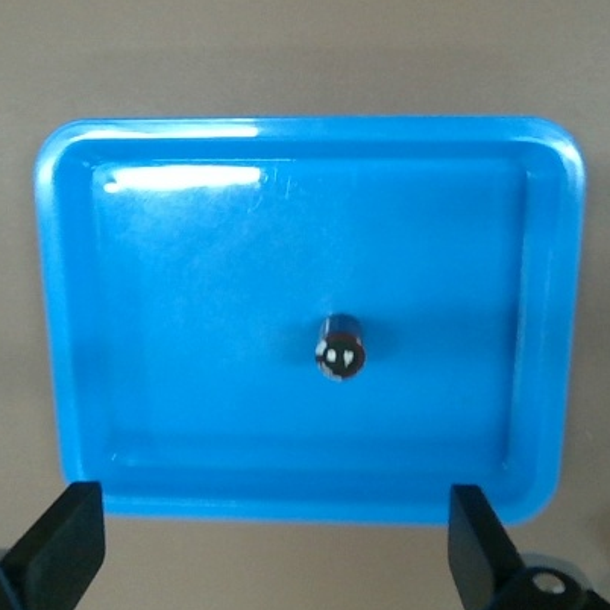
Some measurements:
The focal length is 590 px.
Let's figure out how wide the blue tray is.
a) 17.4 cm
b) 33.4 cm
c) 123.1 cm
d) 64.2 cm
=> b
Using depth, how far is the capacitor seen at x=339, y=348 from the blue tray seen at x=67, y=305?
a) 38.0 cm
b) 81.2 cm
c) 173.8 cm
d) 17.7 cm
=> d
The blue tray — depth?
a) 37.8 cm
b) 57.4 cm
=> a
